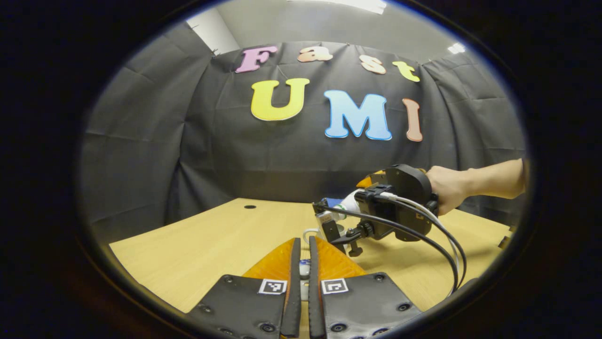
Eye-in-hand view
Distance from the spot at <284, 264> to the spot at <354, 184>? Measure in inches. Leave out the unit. 28.4
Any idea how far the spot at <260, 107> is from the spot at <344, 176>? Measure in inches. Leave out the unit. 24.9
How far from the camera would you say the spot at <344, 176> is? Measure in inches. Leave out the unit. 29.2
